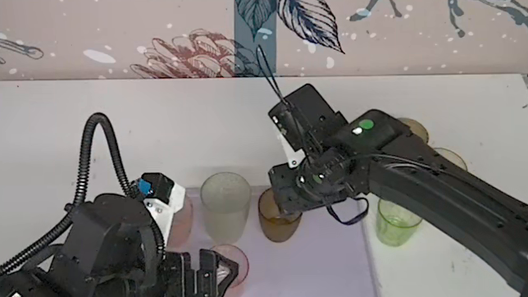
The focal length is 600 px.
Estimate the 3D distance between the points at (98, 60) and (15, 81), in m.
0.181
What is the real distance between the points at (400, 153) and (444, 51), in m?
0.715
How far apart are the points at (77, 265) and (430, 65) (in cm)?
95.3
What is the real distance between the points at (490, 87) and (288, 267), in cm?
59.5
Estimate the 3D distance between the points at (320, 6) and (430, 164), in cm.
63.3
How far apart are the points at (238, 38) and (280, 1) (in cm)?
11.4
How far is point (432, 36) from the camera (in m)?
1.192
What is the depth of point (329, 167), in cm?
63.5
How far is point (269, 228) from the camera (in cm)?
97.9
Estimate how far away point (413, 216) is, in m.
0.588
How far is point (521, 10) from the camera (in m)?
1.149
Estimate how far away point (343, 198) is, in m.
0.796
